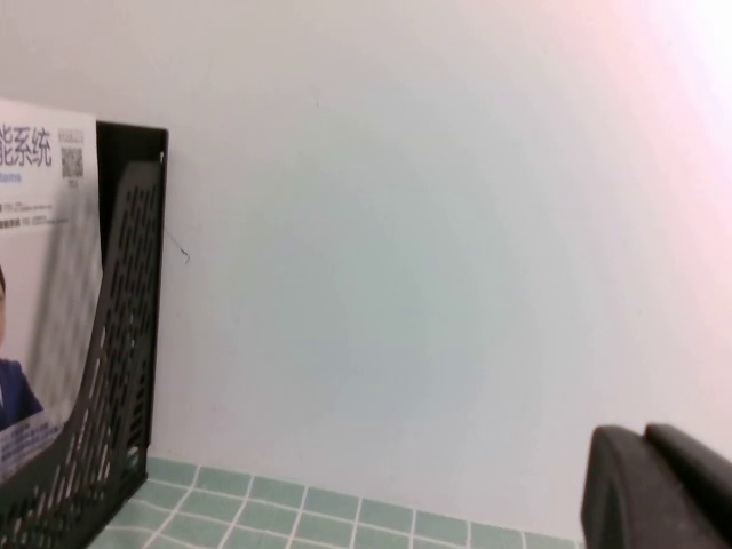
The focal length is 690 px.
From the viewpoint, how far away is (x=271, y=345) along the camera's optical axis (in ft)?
1.894

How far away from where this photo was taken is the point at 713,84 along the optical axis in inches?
19.00

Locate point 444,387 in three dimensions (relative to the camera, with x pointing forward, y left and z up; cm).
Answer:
(56.2, -7.1, -8.5)

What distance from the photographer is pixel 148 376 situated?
22.17 inches

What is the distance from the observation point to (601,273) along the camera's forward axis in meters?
0.522

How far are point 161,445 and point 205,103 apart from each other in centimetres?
29.7

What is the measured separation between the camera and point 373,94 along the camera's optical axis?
52.1cm

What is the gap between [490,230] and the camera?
0.528 m

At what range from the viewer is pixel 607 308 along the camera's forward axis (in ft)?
1.731

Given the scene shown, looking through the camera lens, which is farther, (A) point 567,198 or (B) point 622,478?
(A) point 567,198

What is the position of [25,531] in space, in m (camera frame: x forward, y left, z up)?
(0.389, 0.185, -0.139)

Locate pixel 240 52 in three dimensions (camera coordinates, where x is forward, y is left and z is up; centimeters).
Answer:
(52.8, 8.8, 17.6)

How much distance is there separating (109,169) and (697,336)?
1.550 feet

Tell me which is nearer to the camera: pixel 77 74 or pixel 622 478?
pixel 622 478

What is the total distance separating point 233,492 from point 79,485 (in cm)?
15.0

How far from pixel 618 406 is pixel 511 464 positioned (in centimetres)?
9.7

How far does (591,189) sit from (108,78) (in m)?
0.380

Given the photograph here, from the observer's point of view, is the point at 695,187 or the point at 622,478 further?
the point at 695,187

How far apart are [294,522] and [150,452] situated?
151 mm

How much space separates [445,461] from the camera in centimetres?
57.9

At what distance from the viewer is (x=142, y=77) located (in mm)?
543
